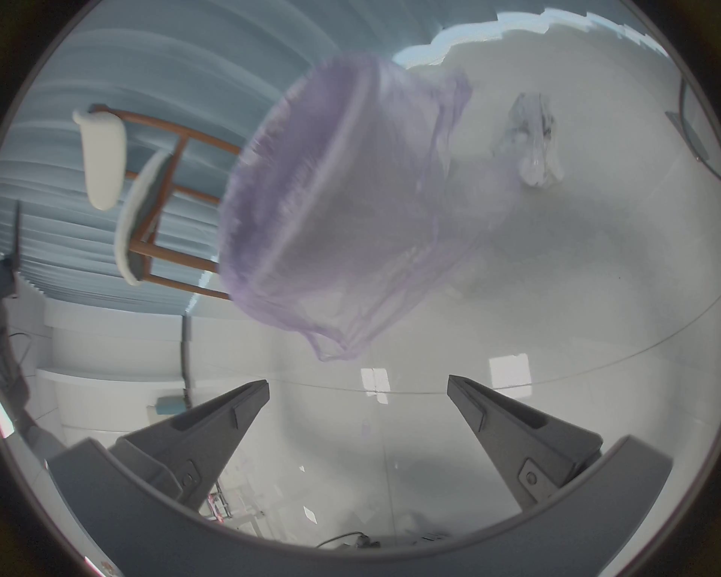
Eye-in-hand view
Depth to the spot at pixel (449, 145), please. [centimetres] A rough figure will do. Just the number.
28
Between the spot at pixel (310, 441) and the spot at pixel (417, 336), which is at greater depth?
spot at pixel (310, 441)
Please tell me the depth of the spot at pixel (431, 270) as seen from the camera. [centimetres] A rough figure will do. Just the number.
29
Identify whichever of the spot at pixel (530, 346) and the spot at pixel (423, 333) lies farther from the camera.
spot at pixel (423, 333)
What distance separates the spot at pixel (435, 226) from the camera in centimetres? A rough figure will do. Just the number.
28
